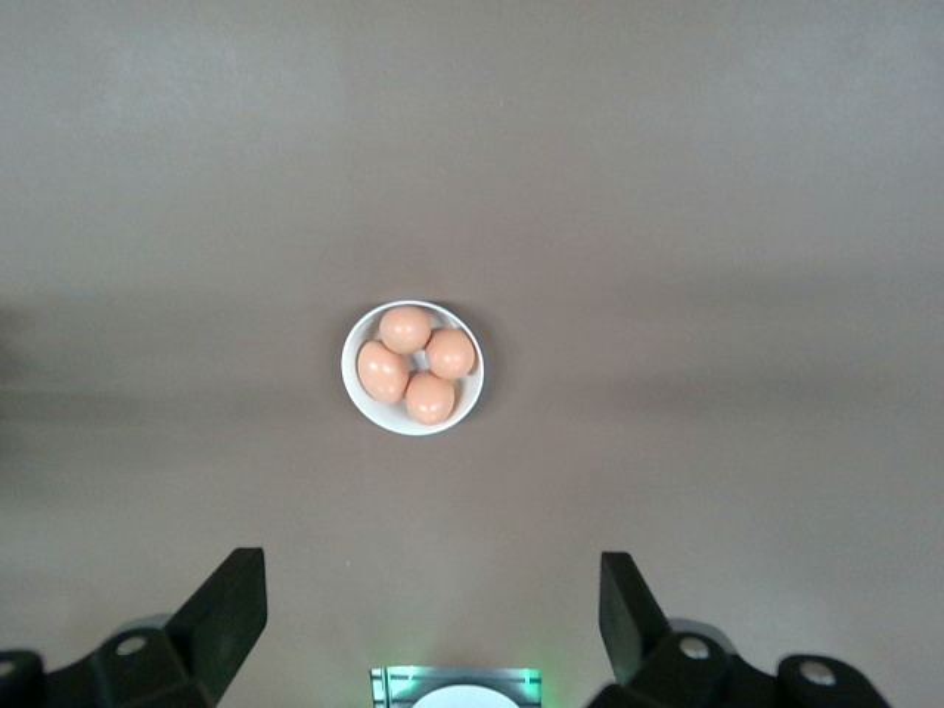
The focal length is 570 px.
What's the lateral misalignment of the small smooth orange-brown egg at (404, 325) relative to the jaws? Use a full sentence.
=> Measured left/right from the fingertips, the small smooth orange-brown egg at (404, 325) sits 4.3 cm left.
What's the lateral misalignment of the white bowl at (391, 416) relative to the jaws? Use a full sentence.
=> Measured left/right from the fingertips, the white bowl at (391, 416) sits 6.0 cm left.
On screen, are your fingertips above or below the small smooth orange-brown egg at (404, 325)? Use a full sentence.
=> In the photo, the fingertips are below the small smooth orange-brown egg at (404, 325).
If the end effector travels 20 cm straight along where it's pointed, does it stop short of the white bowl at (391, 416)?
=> Yep
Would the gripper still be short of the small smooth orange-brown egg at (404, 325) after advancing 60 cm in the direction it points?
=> Nope
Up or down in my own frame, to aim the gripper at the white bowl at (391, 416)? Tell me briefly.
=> Move the gripper down.
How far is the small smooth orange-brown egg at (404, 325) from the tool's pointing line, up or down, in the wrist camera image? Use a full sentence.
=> For the arm to point straight at the small smooth orange-brown egg at (404, 325), its up/down shift in the gripper's own frame is 5.0 cm up.
